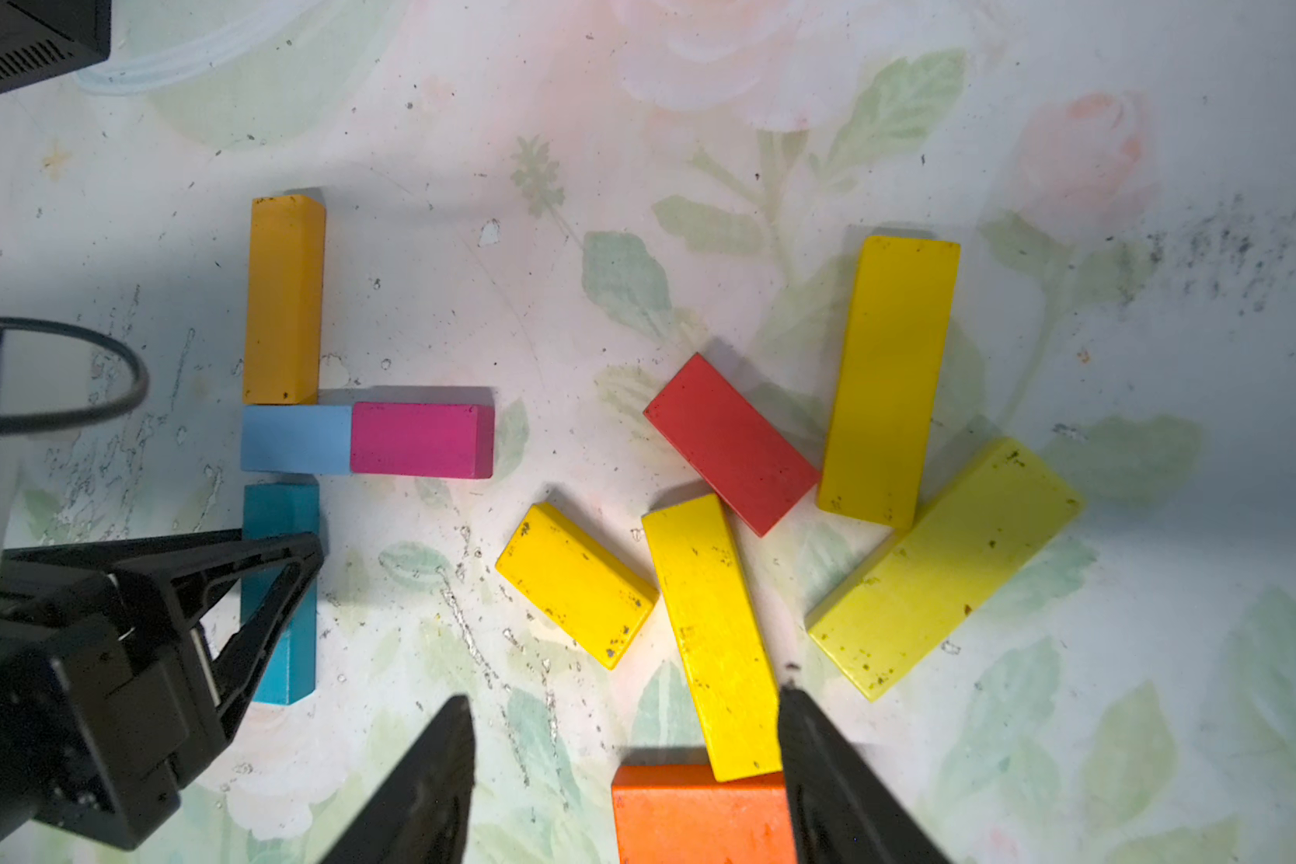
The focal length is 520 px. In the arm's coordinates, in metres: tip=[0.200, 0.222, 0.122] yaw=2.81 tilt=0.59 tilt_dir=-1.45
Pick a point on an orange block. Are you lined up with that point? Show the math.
Orange block: pixel (686, 820)
Spot straight below the gripper: (686, 578)
Gap right in the picture ≈ 0.000 m
Gap up in the picture ≈ -0.079 m
Picture right, in the arm's axes = (cos(yaw), sin(yaw)) = (cos(2.81), sin(2.81)) = (-0.946, 0.326)
Picture up, in the arm's axes = (-sin(yaw), cos(yaw)) = (-0.326, -0.946)
Move = gap right × picture right + gap up × picture up = 0.000 × (-0.946, 0.326) + (-0.079) × (-0.326, -0.946) = (0.026, 0.075) m
Target = tip + move = (0.200, 0.222) + (0.026, 0.075) = (0.226, 0.297) m
Length of the move = √(0.026² + 0.075²) = 0.079 m
Lined up (within 0.02 m)? 0.079 ≥ 0.02, so no
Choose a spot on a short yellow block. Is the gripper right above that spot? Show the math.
Short yellow block: pixel (598, 600)
Spot straight below the gripper: (686, 578)
Gap right in the picture ≈ -0.032 m
Gap up in the picture ≈ -0.010 m
Picture right, in the arm's axes = (cos(yaw), sin(yaw)) = (cos(2.81), sin(2.81)) = (-0.946, 0.326)
Picture up, in the arm's axes = (-sin(yaw), cos(yaw)) = (-0.326, -0.946)
Move = gap right × picture right + gap up × picture up = -0.032 × (-0.946, 0.326) + (-0.010) × (-0.326, -0.946) = (0.034, -0.001) m
Target = tip + move = (0.200, 0.222) + (0.034, -0.001) = (0.234, 0.221) m
Length of the move = √(0.034² + (-0.001)²) = 0.034 m
Lined up (within 0.02 m)? 0.034 ≥ 0.02, so no
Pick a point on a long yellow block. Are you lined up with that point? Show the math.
Long yellow block: pixel (935, 574)
Spot straight below the gripper: (686, 578)
Gap right in the picture ≈ 0.080 m
Gap up in the picture ≈ 0.007 m
Picture right, in the arm's axes = (cos(yaw), sin(yaw)) = (cos(2.81), sin(2.81)) = (-0.946, 0.326)
Picture up, in the arm's axes = (-sin(yaw), cos(yaw)) = (-0.326, -0.946)
Move = gap right × picture right + gap up × picture up = 0.080 × (-0.946, 0.326) + 0.007 × (-0.326, -0.946) = (-0.078, 0.019) m
Target = tip + move = (0.200, 0.222) + (-0.078, 0.019) = (0.122, 0.241) m
Length of the move = √((-0.078)² + 0.019²) = 0.080 m
Lined up (within 0.02 m)? 0.080 ≥ 0.02, so no
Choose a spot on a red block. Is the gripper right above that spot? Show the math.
Red block: pixel (758, 473)
Spot straight below the gripper: (686, 578)
Gap right in the picture ≈ 0.026 m
Gap up in the picture ≈ 0.036 m
Picture right, in the arm's axes = (cos(yaw), sin(yaw)) = (cos(2.81), sin(2.81)) = (-0.946, 0.326)
Picture up, in the arm's axes = (-sin(yaw), cos(yaw)) = (-0.326, -0.946)
Move = gap right × picture right + gap up × picture up = 0.026 × (-0.946, 0.326) + 0.036 × (-0.326, -0.946) = (-0.036, -0.026) m
Target = tip + move = (0.200, 0.222) + (-0.036, -0.026) = (0.164, 0.196) m
Length of the move = √((-0.036)² + (-0.026)²) = 0.044 m
Lined up (within 0.02 m)? 0.044 ≥ 0.02, so no
